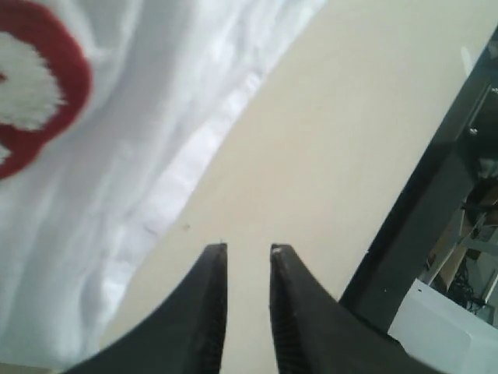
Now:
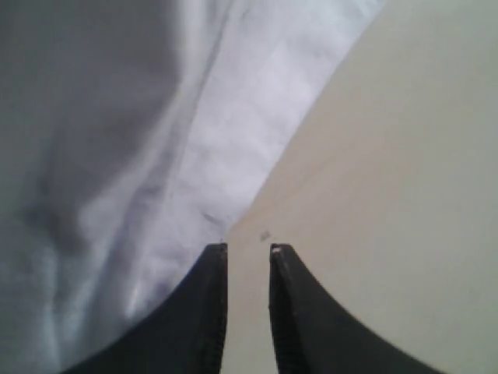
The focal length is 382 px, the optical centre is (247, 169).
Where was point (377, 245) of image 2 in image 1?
[260, 224]
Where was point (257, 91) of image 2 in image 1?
[180, 131]
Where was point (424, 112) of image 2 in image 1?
[285, 133]
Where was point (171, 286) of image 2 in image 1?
[127, 269]
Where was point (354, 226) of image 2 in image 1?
[245, 213]
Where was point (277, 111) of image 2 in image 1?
[193, 143]
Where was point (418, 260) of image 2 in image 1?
[286, 230]
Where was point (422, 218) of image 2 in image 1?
[287, 202]
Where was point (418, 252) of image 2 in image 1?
[286, 225]
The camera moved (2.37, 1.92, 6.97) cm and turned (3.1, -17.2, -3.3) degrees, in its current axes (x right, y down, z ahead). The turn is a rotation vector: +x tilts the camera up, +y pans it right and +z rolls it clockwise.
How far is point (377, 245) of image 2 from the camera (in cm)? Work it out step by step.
In image 1: (260, 224)
Lens distortion: small
Without the rotation = (260, 224) rotated by (-3.1, 17.2, 3.3) degrees = (376, 253)
Disparity in y = 253 − 245 = 8 px, too small to triangulate
Estimated depth ≈ 17.8 cm
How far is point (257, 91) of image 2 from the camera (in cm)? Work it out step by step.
In image 1: (180, 131)
Lens distortion: small
Without the rotation = (180, 131) rotated by (-3.1, 17.2, 3.3) degrees = (297, 152)
Disparity in y = 152 − 91 = 61 px
Pixels from centre = 152 − 169 = -17 px
Depth = (focal length × move down − pixels from centre × move ahead) / disparity = (382 × 1.92 − (-17) × 6.97) / 61 = (733.44 − (-118.49)) / 61 = 851.93 / 61 = 14.0 cm
